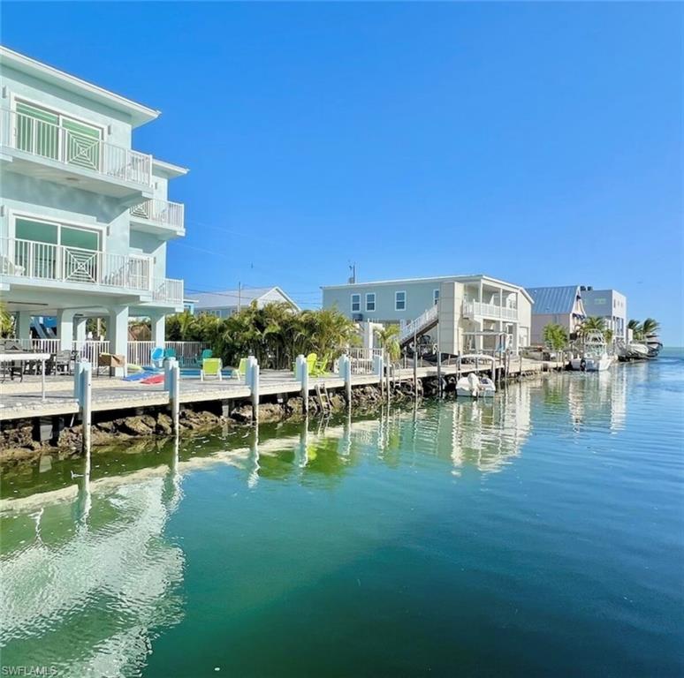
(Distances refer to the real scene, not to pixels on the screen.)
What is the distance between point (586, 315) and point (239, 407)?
69.0 metres

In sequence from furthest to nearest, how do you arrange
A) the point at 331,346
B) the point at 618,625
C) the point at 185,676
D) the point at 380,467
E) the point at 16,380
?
1. the point at 331,346
2. the point at 16,380
3. the point at 380,467
4. the point at 618,625
5. the point at 185,676

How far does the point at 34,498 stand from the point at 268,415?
1002cm

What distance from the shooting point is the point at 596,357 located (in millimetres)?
55469

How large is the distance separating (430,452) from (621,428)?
9.30 metres

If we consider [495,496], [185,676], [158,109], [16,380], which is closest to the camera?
[185,676]

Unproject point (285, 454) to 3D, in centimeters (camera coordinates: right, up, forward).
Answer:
(-156, -320, 1423)

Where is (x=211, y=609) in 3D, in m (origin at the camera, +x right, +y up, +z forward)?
(-1.52, -3.17, 5.99)

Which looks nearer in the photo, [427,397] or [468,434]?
[468,434]

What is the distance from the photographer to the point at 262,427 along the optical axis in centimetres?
1797

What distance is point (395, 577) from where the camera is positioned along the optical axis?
6.78 meters

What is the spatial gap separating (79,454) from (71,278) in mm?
7529

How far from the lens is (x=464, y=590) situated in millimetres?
6449

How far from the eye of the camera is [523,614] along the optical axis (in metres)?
5.92

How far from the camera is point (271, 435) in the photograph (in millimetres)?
16766

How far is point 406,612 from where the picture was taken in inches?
234

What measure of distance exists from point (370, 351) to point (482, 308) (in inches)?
567

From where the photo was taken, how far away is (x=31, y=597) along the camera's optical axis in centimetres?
614

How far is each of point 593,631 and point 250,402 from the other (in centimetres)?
1464

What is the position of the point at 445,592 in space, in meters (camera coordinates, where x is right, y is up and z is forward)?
(1.29, -3.16, 6.38)

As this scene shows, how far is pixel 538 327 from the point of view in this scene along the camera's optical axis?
217 feet

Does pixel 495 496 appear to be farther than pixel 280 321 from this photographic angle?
No
